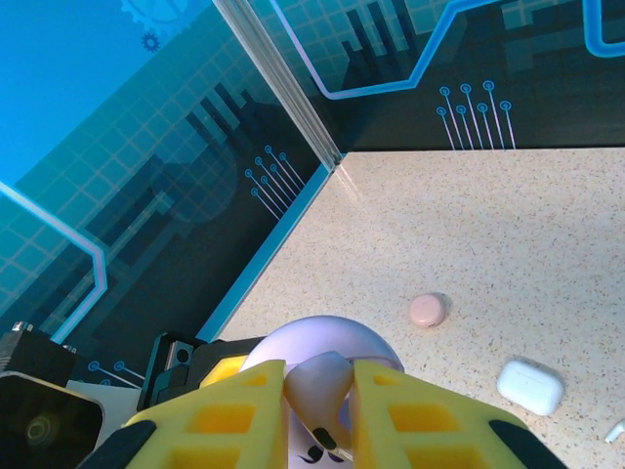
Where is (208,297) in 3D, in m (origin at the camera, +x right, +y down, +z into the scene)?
(-0.220, 0.123, 0.798)

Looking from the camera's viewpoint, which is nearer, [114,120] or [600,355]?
[600,355]

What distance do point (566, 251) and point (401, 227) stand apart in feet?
0.826

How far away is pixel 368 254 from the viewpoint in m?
0.668

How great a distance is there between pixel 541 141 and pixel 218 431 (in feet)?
2.276

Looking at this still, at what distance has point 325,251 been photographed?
73.2 centimetres

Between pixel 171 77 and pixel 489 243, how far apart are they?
607 mm

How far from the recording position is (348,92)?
77.1cm

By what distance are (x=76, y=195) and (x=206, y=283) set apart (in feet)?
0.956

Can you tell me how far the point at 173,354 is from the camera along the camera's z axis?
257 mm

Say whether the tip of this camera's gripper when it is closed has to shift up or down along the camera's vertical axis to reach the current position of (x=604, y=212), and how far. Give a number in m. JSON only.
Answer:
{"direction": "up", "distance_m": 0.069}

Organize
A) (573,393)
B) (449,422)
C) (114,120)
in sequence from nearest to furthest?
(449,422), (573,393), (114,120)

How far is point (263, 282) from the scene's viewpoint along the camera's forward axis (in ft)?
2.519

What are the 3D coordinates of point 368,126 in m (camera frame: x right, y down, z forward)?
(0.117, -0.240, 0.818)

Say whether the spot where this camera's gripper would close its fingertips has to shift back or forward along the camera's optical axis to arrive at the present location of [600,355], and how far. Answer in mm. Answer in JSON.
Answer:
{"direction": "forward", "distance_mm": 309}

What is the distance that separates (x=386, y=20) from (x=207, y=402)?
2.177 ft

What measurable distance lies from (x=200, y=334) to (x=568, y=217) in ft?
2.225

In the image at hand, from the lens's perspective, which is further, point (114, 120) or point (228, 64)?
point (228, 64)

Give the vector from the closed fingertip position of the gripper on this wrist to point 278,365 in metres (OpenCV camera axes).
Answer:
(-0.009, -0.006, -0.007)

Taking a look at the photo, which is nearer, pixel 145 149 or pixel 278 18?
pixel 145 149

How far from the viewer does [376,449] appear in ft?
0.184

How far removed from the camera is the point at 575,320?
43.5 centimetres

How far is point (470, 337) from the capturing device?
0.486m

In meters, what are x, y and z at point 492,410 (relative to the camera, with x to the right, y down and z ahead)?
(0.031, 0.030, 0.066)

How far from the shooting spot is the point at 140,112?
0.656m

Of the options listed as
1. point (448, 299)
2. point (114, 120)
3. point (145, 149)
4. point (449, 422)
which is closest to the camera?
point (449, 422)

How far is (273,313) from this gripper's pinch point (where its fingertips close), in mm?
619
